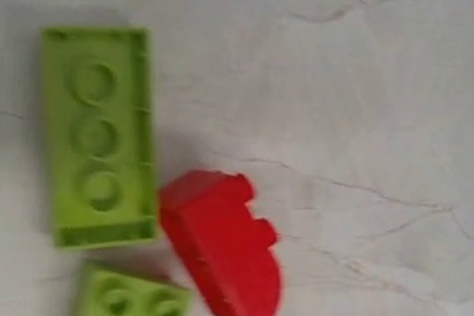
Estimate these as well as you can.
Imagine looking back at the camera from the far side of the scene. Would the red lego at pixel (223, 245) be on your right or left compared to the long green brick at pixel (94, 68)?
=> left
From the viewpoint of someone standing in front of the camera but facing away from the lens, on which side, left or right, does the red lego at pixel (223, 245) sit relative to the long green brick at pixel (94, 68)?
=> right
